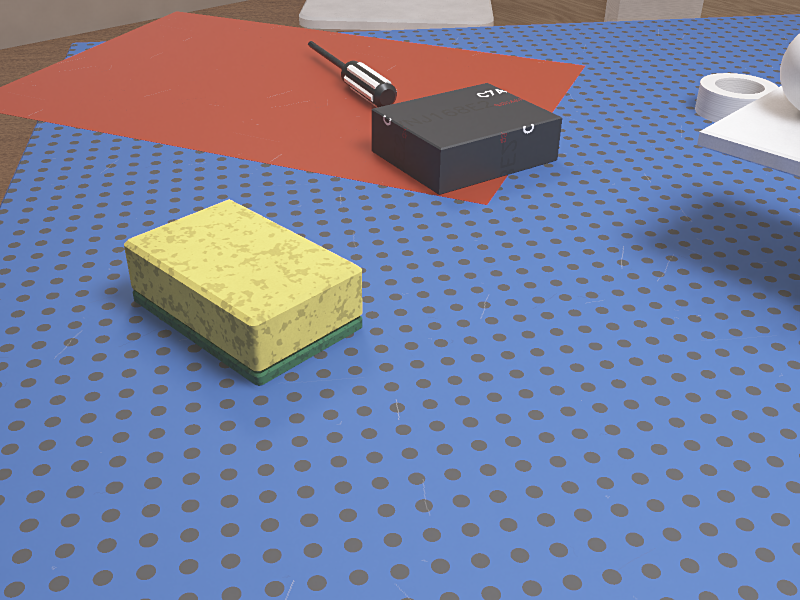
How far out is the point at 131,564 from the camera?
268 mm

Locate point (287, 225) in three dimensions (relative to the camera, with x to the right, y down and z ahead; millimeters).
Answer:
(-58, -38, 452)

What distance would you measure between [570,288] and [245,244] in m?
0.149

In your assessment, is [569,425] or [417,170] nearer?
[569,425]

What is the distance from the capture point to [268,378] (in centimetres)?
34.2

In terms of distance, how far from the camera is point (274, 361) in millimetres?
340

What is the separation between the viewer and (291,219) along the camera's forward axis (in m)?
0.458

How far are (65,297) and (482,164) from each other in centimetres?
23.1

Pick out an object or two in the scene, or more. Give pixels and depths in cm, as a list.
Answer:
- sponge (245, 289): 34.2 cm

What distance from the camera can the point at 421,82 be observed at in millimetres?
637

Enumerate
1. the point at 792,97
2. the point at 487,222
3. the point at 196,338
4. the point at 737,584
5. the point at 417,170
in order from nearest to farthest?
1. the point at 737,584
2. the point at 196,338
3. the point at 792,97
4. the point at 487,222
5. the point at 417,170

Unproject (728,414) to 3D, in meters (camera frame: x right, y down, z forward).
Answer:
(0.124, 0.043, 0.331)

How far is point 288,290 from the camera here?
0.342m

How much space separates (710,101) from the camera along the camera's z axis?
0.576m

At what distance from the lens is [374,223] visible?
0.455 m

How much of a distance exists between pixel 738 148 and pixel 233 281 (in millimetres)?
221

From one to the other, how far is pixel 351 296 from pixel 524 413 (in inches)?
3.37
